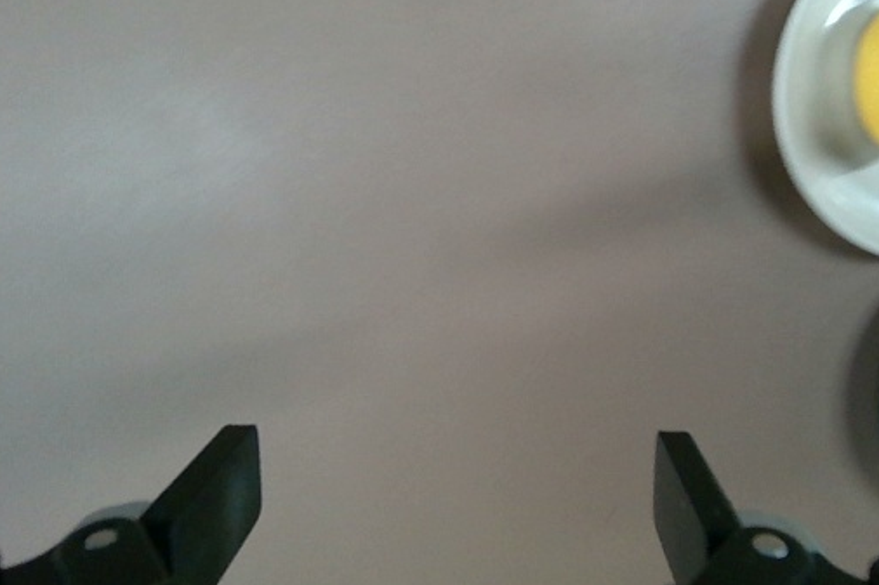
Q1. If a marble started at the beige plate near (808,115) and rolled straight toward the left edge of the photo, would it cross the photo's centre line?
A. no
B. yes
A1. B.

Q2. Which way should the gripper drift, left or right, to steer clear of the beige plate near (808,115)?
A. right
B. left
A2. B.

